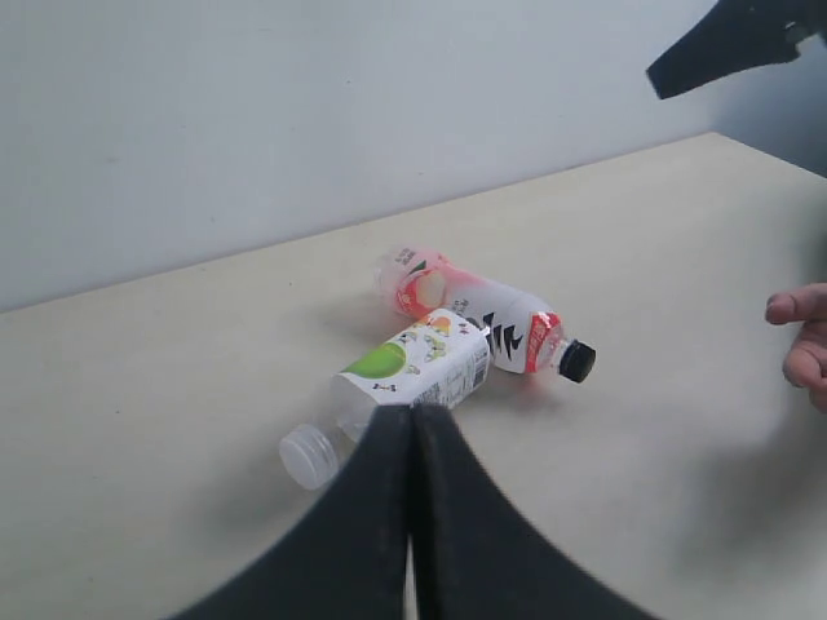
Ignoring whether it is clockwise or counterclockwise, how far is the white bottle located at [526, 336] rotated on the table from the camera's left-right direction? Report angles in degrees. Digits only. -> 38
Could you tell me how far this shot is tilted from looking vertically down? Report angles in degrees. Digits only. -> 52
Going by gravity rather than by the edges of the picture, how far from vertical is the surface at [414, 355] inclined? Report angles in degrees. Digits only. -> 86
